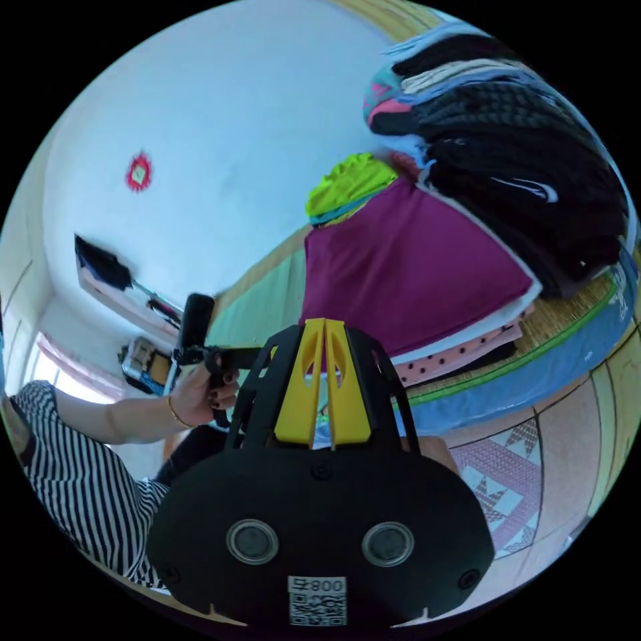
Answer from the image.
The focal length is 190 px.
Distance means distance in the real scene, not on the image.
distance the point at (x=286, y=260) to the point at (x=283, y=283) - 220 millimeters
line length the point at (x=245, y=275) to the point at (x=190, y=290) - 704 millimeters
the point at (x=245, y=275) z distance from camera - 1581 millimeters
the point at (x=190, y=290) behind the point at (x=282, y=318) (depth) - 836 millimeters
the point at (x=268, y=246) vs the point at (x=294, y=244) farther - the point at (x=268, y=246)
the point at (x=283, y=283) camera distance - 1013 millimeters
